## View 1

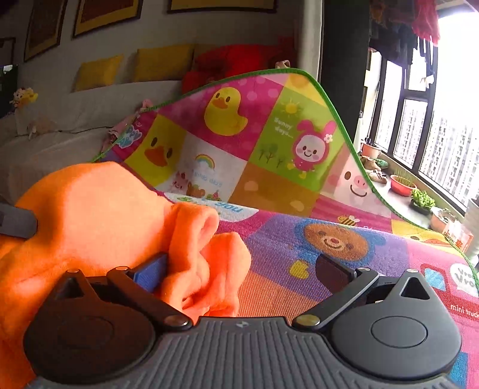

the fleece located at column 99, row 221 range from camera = 96 mm
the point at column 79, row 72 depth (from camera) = 1115 mm
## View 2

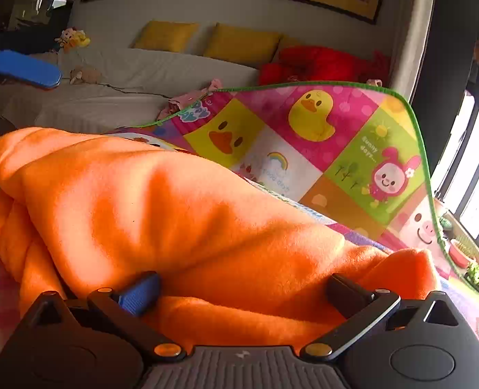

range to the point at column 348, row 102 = 478 mm
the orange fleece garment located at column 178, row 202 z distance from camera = 124 mm
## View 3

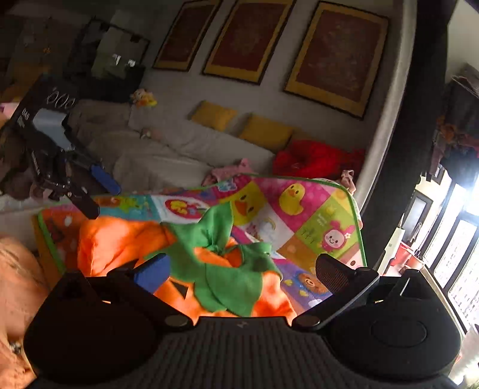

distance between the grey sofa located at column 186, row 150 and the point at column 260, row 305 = 1636 mm
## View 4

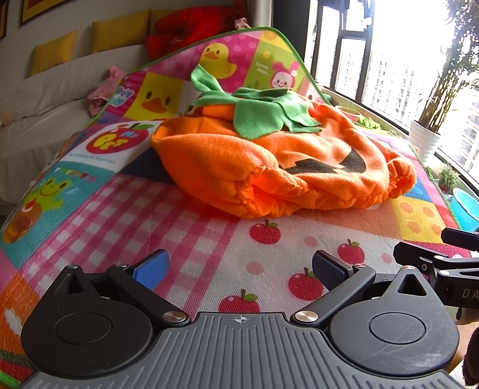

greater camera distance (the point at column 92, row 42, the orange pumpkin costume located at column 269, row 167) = The point at column 92, row 42
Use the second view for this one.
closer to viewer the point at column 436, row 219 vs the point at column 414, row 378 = The point at column 414, row 378
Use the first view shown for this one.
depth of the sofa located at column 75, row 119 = 1101 mm
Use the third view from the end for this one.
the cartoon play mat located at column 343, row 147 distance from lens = 493 mm
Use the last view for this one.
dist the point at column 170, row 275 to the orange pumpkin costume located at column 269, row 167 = 120 mm
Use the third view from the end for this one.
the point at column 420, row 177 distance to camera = 453 mm
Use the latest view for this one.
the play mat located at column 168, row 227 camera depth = 207 mm
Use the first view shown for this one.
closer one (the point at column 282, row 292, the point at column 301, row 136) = The point at column 282, row 292
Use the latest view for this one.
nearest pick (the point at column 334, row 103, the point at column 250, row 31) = The point at column 250, row 31
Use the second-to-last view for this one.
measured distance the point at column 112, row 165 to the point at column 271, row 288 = 1400 mm
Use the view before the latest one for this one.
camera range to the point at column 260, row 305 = 326 mm
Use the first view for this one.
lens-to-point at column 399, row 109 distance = 2344 mm
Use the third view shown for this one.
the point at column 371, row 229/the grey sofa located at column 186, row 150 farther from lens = The grey sofa located at column 186, row 150
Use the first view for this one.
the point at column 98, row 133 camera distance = 893 mm
